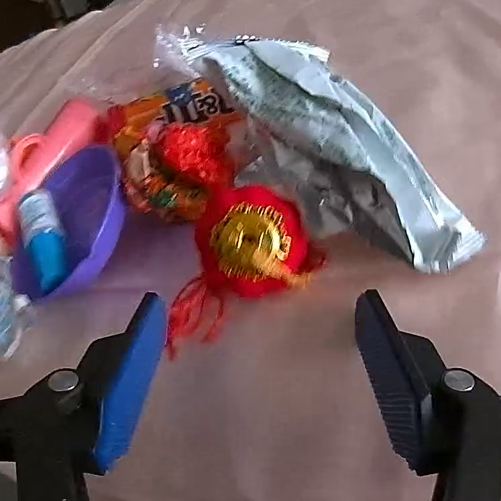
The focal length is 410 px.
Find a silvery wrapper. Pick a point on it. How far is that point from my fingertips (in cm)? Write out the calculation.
Where the fingertips would meet: pixel (260, 314), depth ~ 12.9 cm
Silvery wrapper: pixel (326, 145), depth ~ 12.8 cm
Ahead = object depth - fingertip depth = 12.8 - 12.9 = -0.1 cm
Right of the fingertips ~ 2.1 cm
Down from the fingertips ~ -5.4 cm
Total distance = sqrt(ahead**2 + right**2 + down**2) = sqrt((-0.1)**2 + 2.1**2 + (-5.4)**2) = 5.8 cm
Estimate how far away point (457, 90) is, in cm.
19.4
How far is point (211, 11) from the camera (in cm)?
37.4
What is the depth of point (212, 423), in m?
0.109
